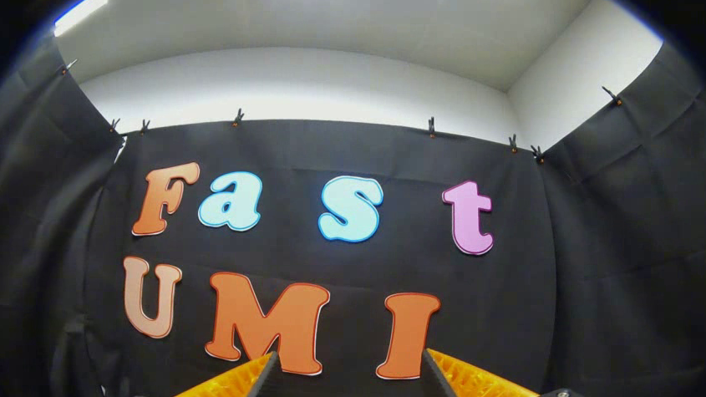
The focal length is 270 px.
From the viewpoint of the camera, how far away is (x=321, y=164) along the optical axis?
1008 millimetres

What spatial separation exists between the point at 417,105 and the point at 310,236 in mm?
2121

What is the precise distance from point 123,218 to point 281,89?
1903 millimetres

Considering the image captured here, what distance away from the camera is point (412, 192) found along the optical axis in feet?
3.174

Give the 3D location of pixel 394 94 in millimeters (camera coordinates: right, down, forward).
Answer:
(398, -1181, 2480)

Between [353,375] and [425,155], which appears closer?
[353,375]

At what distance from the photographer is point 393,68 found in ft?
9.172

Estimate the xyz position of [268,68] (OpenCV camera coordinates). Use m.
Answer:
(-0.850, -1.600, 2.470)

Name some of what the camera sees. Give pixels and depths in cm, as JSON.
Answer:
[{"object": "black cloth wall", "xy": [343, 323], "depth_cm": 67.1}]

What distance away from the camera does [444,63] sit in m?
2.912

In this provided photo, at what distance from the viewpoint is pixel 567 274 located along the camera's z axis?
0.825 metres

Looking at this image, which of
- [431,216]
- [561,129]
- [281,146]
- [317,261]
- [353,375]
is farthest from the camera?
[561,129]

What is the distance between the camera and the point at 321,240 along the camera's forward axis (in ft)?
2.693

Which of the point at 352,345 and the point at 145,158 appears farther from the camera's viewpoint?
the point at 145,158

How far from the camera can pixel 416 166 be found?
105.4 cm

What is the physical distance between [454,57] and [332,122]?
267.1 cm

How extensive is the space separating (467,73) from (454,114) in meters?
1.173

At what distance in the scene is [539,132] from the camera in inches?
96.13
